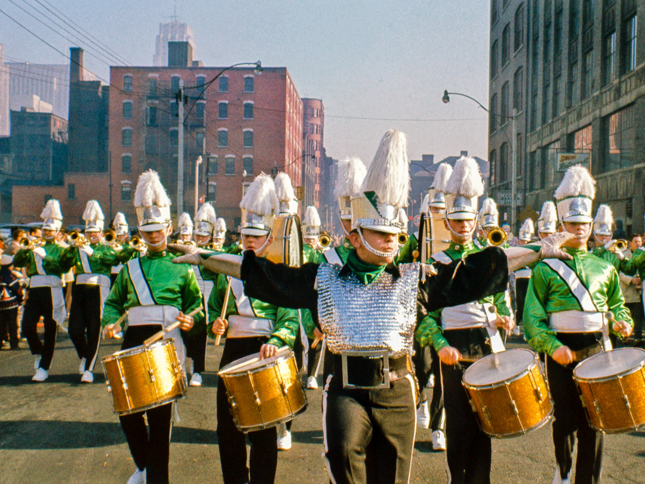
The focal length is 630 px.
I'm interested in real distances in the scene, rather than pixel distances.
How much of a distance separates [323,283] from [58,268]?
6.71m

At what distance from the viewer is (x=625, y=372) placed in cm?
377

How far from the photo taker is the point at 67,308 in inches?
499

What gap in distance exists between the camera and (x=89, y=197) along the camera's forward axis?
64735 millimetres

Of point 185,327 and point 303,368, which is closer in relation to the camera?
point 185,327

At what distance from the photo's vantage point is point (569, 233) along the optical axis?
3.56 m

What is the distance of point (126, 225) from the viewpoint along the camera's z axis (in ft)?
47.2

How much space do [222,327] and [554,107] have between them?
107 ft

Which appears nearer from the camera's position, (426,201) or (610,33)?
(426,201)

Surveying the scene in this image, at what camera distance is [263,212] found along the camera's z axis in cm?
509

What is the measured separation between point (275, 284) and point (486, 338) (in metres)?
2.23

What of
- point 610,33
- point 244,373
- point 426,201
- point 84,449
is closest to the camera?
point 244,373

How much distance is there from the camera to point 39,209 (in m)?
64.7

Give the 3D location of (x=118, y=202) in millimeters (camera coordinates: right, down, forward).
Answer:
(-20864, -4022, 65165)

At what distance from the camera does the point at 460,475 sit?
170 inches

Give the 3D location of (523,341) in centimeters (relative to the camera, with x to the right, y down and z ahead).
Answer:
(394, 195, 1226)

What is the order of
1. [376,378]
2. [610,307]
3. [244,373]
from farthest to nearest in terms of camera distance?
1. [610,307]
2. [244,373]
3. [376,378]

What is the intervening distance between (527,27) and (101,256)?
3707cm

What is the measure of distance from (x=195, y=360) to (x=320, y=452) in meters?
3.00

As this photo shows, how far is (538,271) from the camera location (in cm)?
470

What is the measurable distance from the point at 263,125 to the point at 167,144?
408 inches

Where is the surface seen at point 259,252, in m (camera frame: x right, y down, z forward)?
(-0.51, 0.08, 5.11)

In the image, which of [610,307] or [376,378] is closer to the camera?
[376,378]
